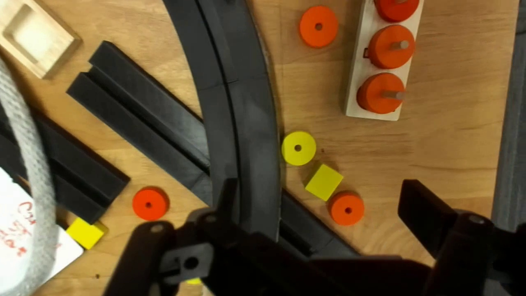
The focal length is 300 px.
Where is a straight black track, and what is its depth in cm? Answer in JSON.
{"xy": [151, 119], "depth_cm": 31.2}
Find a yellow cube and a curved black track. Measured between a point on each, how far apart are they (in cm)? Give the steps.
Yellow cube: at (324, 182), depth ≈ 31.7 cm
Curved black track: at (242, 102), depth ≈ 26.8 cm
Offset in the image plane ≈ 11.3 cm
Depth offset = 31.7 - 26.8 = 4.9 cm
Straight-line distance = √(offset in the image plane² + depth offset²) = √(11.3² + 4.9²) = 12.3 cm
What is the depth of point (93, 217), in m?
0.33
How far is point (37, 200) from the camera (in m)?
0.31
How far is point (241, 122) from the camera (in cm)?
27.2
